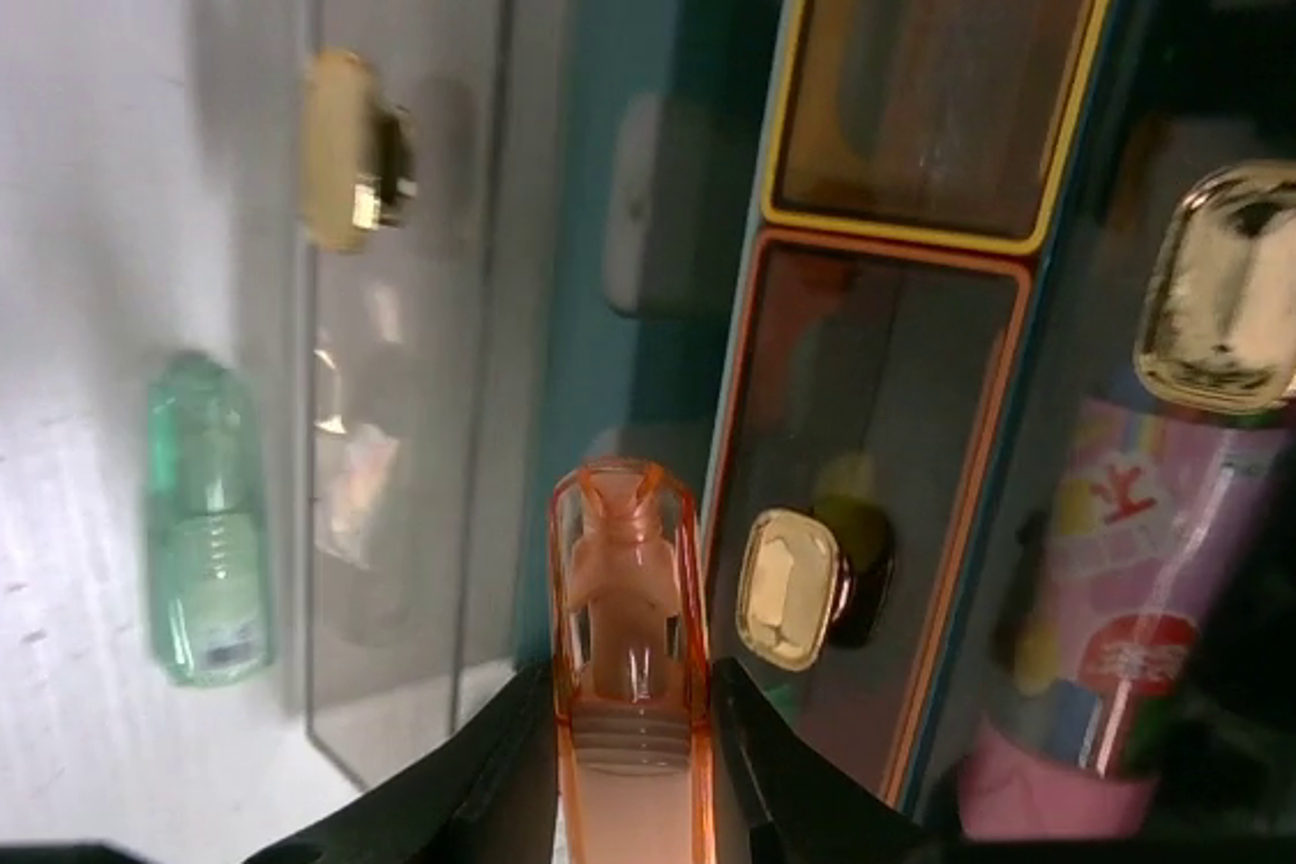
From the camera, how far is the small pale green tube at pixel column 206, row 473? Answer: About 0.229 meters.
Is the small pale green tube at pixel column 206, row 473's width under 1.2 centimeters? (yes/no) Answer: No.
